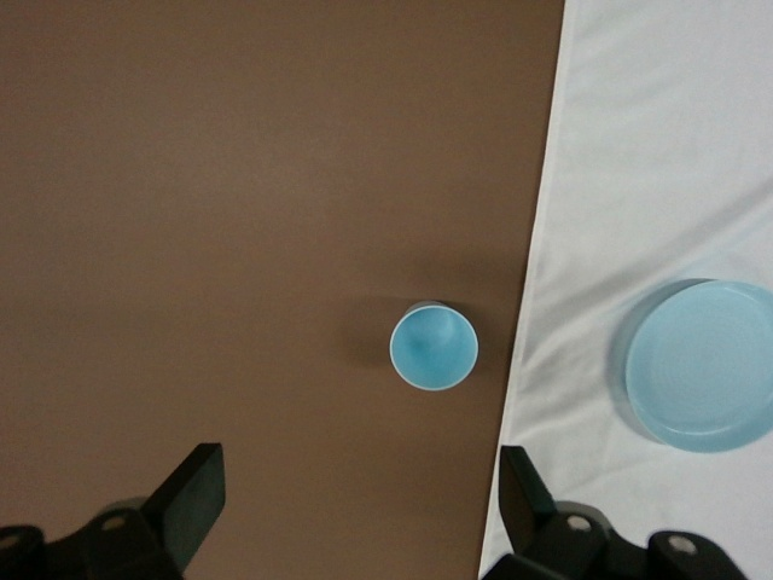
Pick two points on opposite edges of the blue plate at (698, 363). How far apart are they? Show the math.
Physical size ≈ 18.2 cm
Edge pixels: (699, 284), (699, 451)
Apparent size = 451 - 284 = 167 px
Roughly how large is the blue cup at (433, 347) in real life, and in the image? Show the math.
Physical size ≈ 8.6 cm
Edge pixels: (407, 382), (460, 313)
Apparent size = √((460 - 407)² + (382 - 313)²) = 87 px
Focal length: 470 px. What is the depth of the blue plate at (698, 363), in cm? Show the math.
Depth = focal length · physical size / apparent size = 470 · 18.2 / 167 = 51.2 cm
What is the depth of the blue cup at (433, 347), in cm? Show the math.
Depth = focal length · physical size / apparent size = 470 · 8.6 / 87 = 46.5 cm
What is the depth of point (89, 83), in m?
0.46
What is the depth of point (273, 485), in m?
0.52
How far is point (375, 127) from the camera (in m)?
0.46
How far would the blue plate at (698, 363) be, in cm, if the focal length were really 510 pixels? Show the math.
Depth = focal length · physical size / apparent size = 510 · 18.2 / 167 = 55.6 cm
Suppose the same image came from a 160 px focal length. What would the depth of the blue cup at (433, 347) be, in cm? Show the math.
Depth = focal length · physical size / apparent size = 160 · 8.6 / 87 = 15.8 cm
